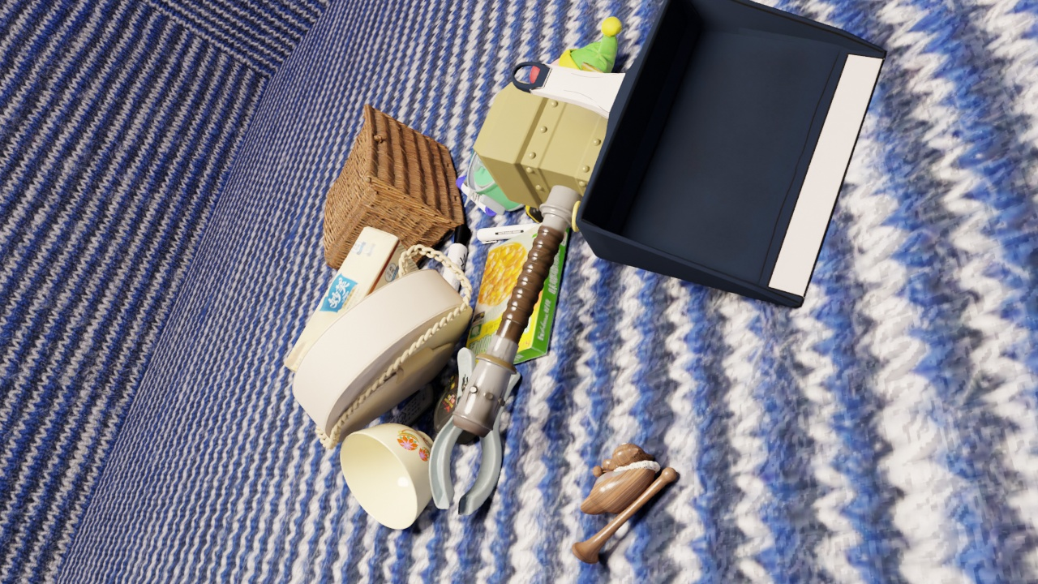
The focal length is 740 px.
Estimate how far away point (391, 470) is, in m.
0.795
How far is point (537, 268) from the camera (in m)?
0.654
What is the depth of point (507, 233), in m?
0.939
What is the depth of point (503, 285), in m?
0.844
